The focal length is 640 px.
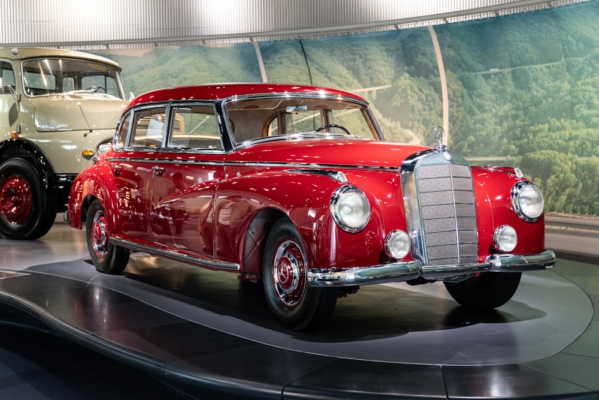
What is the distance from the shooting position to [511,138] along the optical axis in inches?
335

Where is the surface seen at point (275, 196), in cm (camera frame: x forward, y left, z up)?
(377, 14, 2)

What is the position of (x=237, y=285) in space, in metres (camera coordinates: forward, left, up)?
(5.23, 0.51, -0.70)

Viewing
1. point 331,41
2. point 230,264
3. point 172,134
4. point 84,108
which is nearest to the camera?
point 230,264

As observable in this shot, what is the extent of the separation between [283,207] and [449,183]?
0.99 metres

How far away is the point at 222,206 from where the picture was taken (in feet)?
13.9

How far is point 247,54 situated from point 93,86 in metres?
3.53

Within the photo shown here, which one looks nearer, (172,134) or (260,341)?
(260,341)

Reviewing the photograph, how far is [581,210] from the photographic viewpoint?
782 cm

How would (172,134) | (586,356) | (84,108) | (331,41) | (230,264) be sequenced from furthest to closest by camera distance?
1. (331,41)
2. (84,108)
3. (172,134)
4. (230,264)
5. (586,356)

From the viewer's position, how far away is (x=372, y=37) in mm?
10273

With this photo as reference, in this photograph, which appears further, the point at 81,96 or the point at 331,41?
the point at 331,41

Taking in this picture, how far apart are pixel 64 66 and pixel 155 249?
4375 mm

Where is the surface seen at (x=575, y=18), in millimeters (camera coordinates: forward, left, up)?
(7848, -3386, 2223)

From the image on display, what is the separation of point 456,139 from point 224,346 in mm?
6638

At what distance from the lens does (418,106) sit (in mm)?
9750

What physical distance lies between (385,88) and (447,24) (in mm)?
1348

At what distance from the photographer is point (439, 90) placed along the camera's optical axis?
9469 mm

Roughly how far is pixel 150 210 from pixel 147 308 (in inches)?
37.3

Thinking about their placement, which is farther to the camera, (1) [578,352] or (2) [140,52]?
(2) [140,52]

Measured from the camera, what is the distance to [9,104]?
7941 mm

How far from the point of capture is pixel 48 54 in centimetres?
817

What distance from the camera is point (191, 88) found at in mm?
4965
